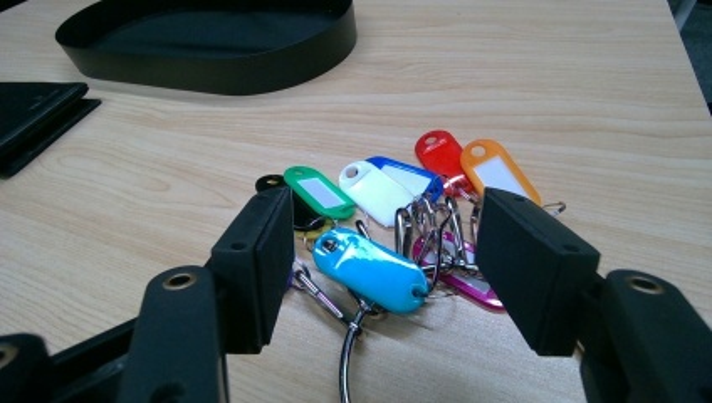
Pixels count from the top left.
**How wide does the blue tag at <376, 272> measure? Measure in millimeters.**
About 20 millimeters across.

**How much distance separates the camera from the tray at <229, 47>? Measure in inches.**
It's 13.0 inches away.

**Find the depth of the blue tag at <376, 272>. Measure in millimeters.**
Depth: 141 millimeters.

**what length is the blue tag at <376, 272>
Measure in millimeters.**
It's about 48 millimeters long.

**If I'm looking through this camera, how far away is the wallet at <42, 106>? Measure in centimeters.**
27.2 centimeters or so.

